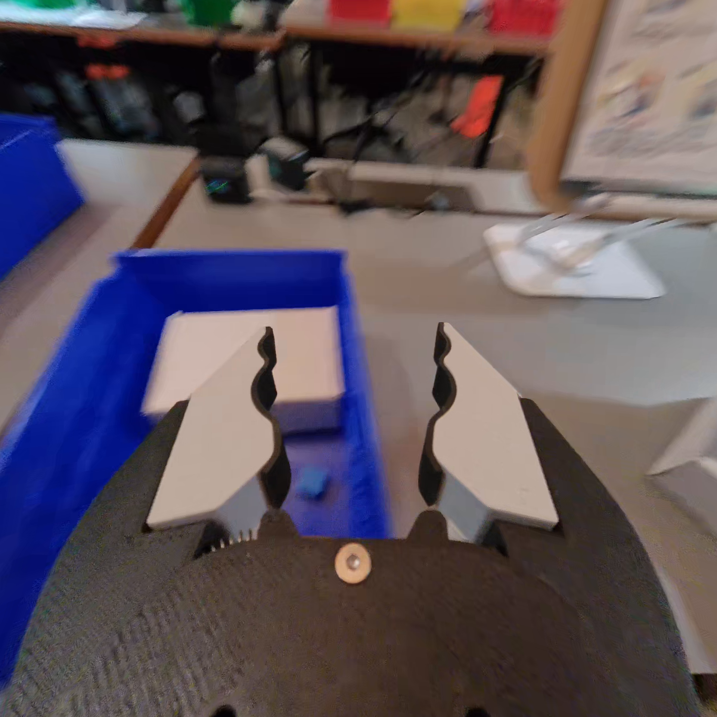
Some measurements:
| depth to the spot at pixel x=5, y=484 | 169 millimeters |
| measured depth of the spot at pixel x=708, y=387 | 350 millimeters |
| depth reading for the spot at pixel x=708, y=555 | 252 millimeters |
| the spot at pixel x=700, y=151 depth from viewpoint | 287 millimeters |
